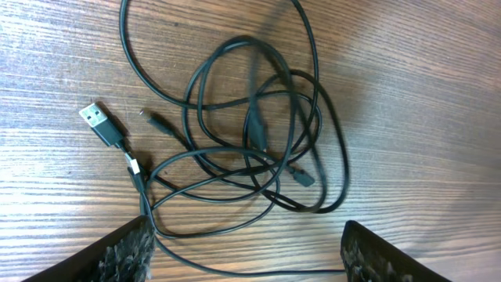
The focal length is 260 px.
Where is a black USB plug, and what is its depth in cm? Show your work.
Location: (102, 124)
Edge pixels: (95, 133), (110, 120)
Size in pixels = √((110 - 95)² + (133 - 120)²) = 20 px
True size ≈ 1.3 cm
Depth = focal length × true size / size in pixels = 260 × 1.3 / 20 = 16.9 cm
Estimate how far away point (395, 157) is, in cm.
28.0
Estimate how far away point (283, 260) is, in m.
0.29
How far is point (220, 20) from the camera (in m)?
0.17
